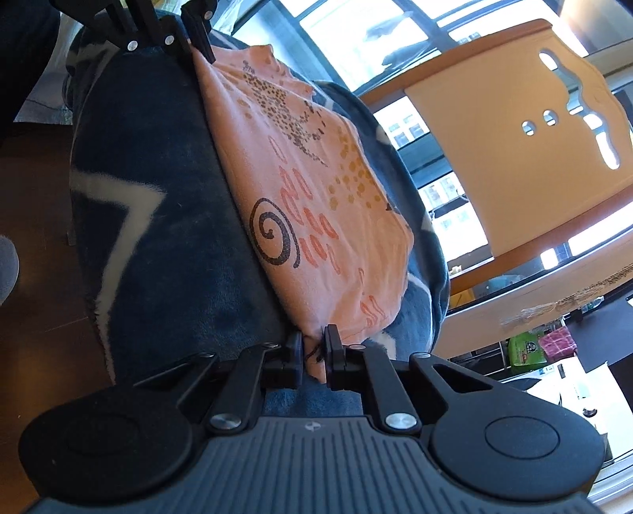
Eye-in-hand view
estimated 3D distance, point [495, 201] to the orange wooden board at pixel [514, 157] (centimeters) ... 9
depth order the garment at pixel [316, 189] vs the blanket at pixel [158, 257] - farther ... garment
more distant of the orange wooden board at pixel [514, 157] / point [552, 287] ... point [552, 287]
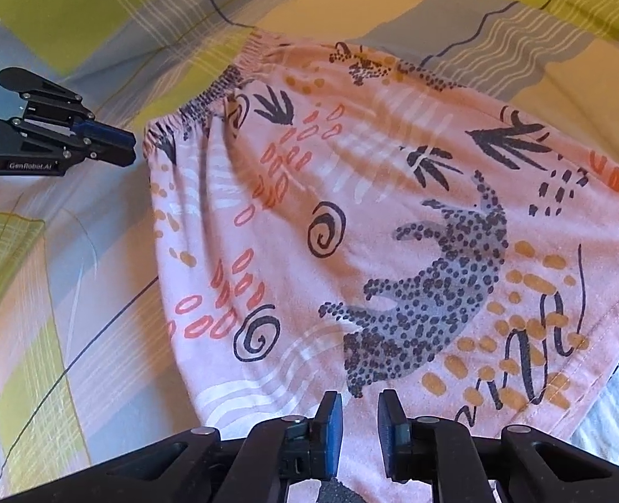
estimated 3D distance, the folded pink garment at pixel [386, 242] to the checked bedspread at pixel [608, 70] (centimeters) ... 20
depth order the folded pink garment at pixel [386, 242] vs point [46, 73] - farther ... point [46, 73]
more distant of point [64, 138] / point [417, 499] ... point [64, 138]
